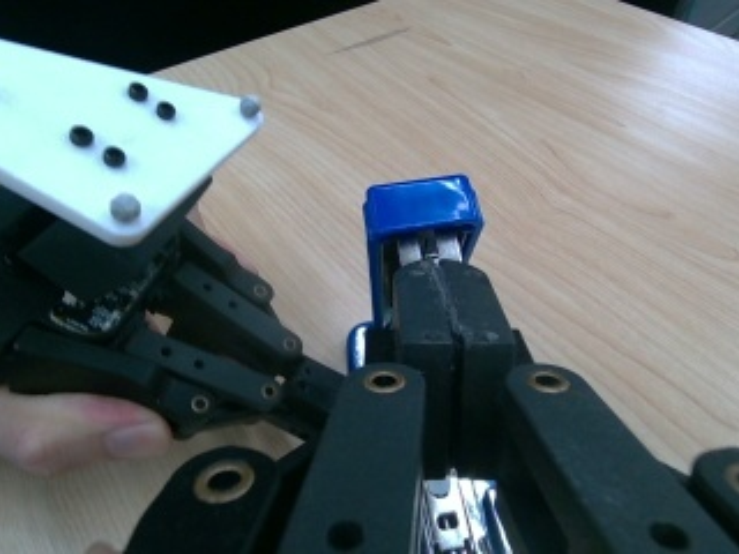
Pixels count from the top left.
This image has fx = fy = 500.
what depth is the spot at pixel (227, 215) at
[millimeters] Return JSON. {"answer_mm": 304}
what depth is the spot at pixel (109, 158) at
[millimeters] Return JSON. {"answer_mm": 99}
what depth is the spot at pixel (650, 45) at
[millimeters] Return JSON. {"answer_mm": 418}
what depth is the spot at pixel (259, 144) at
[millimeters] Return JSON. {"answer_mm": 353}
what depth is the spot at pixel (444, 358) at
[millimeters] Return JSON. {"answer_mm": 77}
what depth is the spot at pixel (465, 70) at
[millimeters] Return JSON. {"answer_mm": 407}
